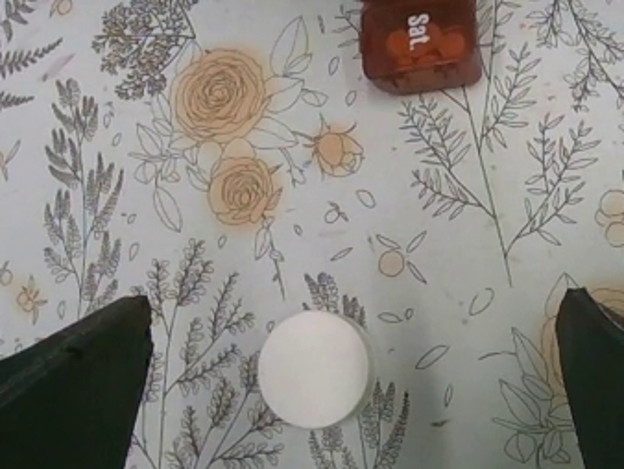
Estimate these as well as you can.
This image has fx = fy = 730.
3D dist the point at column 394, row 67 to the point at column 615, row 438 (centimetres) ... 15.9
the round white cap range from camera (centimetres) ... 24.0
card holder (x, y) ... card holder not visible
